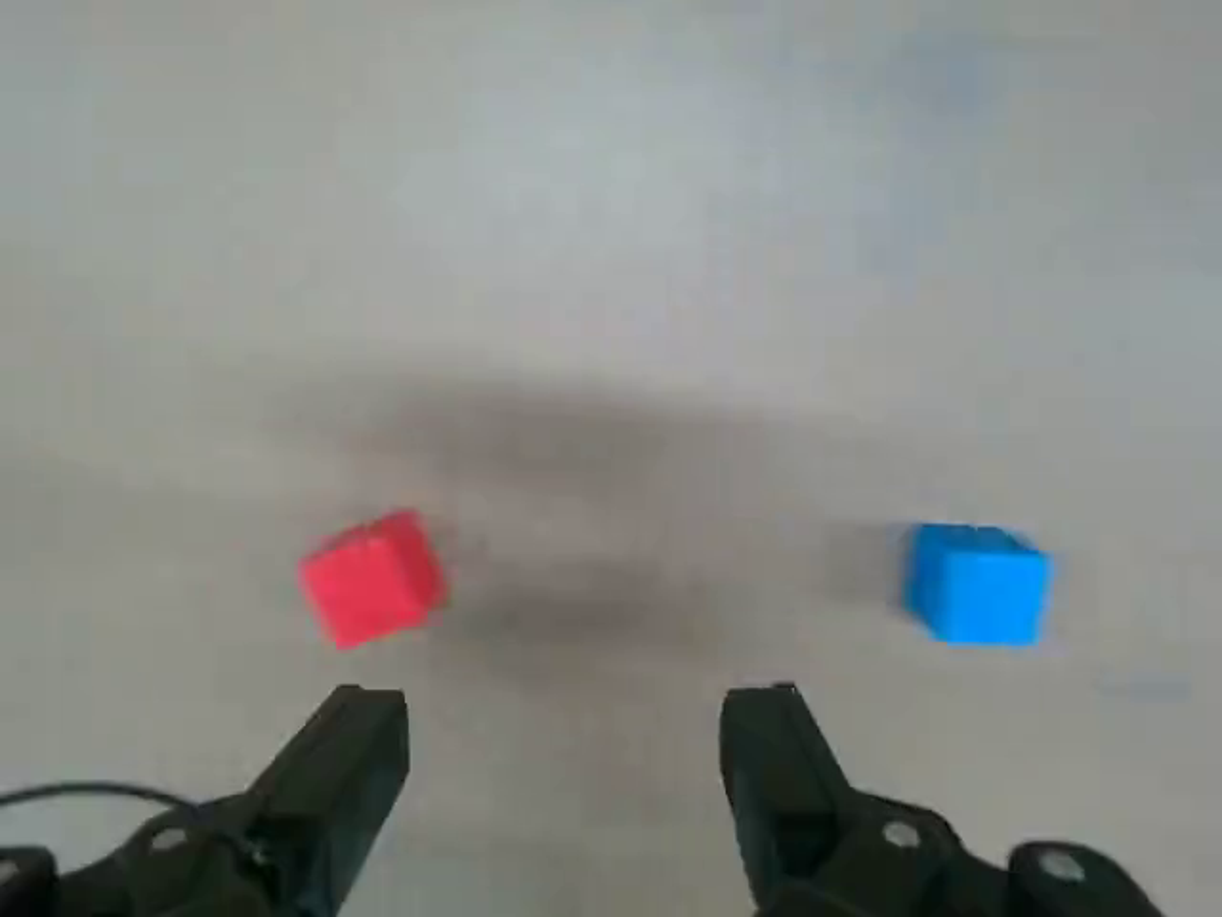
[request] How wide is the blue block at <974, 585> from the gripper's point of view?
1) 5 centimeters
2) 10 centimeters
[reply] 1) 5 centimeters
[request] How far apart are the red block at <375, 577> and the blue block at <974, 585> in real space, point to point?
1) 75 centimeters
2) 40 centimeters
3) 21 centimeters
4) 11 centimeters
[reply] 3) 21 centimeters
[request] what is distance of the blue block at <974, 585> to the camera
1) 47 centimeters
2) 85 centimeters
3) 26 centimeters
[reply] 3) 26 centimeters
